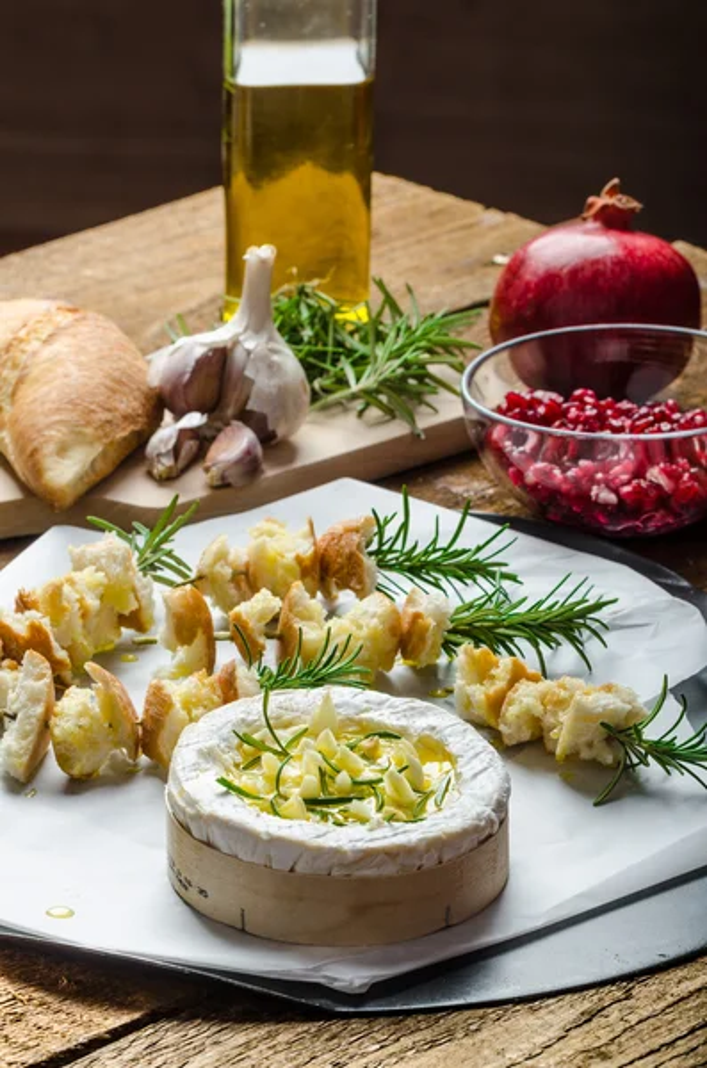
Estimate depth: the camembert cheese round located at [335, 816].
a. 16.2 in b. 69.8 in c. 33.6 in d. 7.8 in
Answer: c.
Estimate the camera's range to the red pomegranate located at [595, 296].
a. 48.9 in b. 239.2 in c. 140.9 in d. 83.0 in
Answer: a.
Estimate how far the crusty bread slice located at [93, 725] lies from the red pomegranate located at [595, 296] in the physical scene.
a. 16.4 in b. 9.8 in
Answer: a.
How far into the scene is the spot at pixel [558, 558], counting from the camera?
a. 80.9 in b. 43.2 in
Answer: b.
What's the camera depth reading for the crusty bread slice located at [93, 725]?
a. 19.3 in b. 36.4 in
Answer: b.
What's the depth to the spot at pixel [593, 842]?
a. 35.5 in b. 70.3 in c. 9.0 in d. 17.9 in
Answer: a.
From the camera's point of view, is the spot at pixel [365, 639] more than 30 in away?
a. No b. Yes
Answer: b.
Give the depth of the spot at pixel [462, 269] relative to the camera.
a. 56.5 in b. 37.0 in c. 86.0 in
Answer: a.
